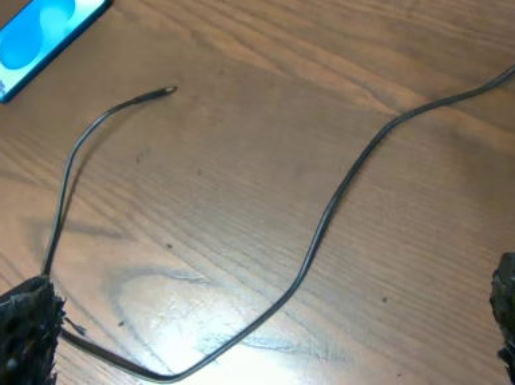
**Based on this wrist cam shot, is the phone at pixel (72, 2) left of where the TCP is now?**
yes

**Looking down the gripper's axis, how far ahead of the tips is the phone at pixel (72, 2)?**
38.7 centimeters in the pointing direction.

